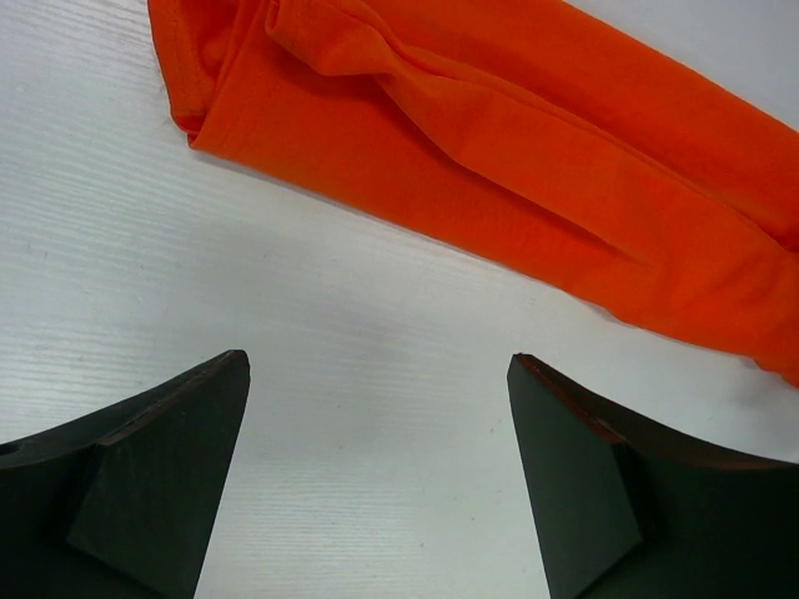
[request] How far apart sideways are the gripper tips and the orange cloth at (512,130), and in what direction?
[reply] 0.059 meters right
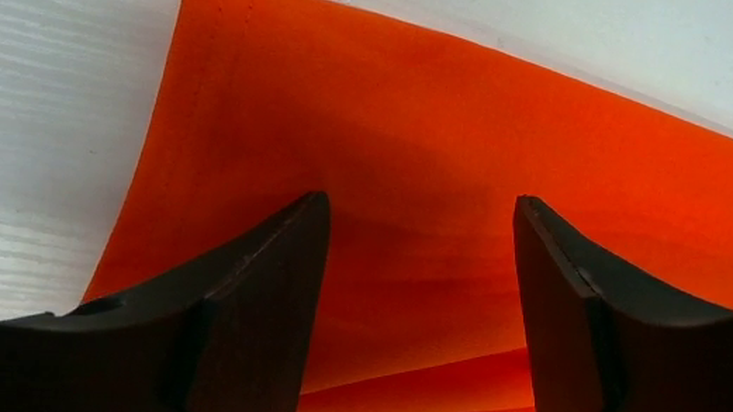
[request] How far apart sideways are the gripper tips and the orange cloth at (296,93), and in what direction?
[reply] 0.033 meters left
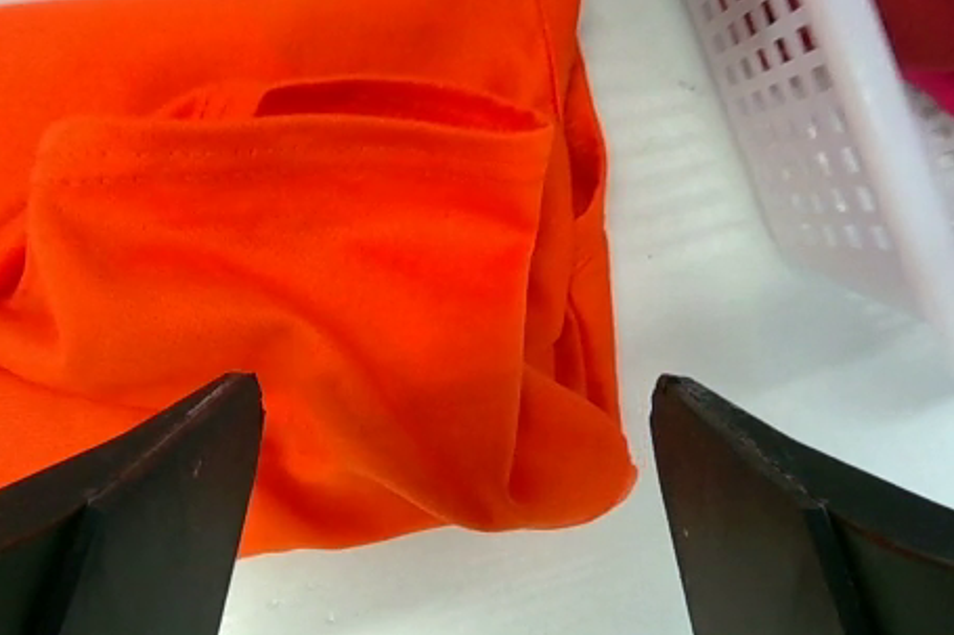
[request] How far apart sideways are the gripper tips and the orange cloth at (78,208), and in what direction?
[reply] 0.078 meters left
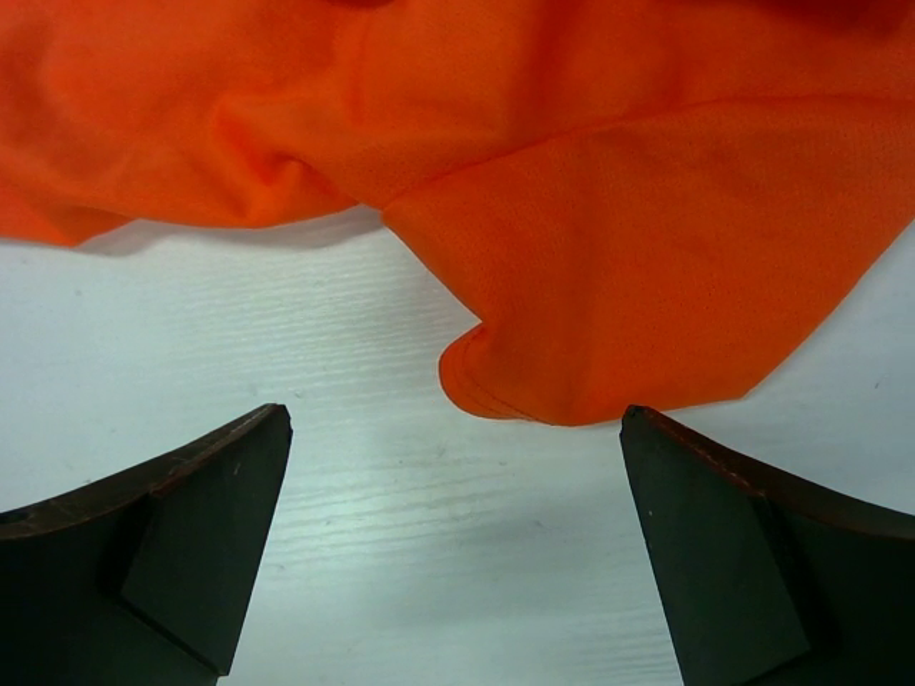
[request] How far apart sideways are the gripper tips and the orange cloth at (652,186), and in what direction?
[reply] 0.056 meters right
